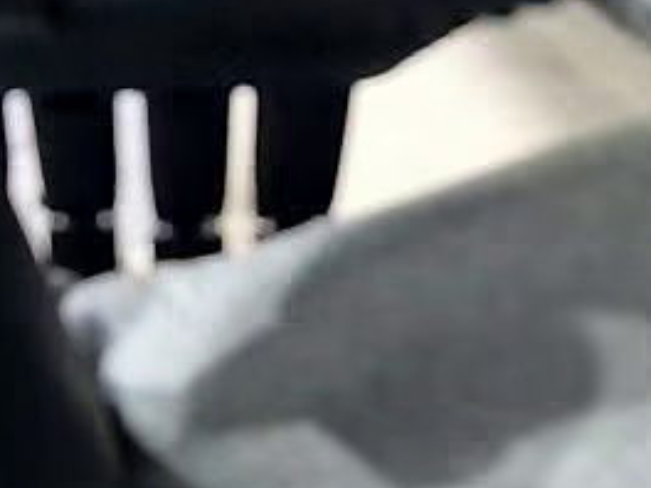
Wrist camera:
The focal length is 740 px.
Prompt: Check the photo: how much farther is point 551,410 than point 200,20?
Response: 6 cm

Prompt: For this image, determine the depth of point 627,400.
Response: 13 cm

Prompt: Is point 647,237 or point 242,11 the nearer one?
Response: Point 242,11

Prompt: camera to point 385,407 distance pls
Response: 13 cm

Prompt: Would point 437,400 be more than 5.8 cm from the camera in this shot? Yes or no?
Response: Yes

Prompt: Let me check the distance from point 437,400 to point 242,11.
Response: 8 cm

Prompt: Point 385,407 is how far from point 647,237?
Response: 5 cm

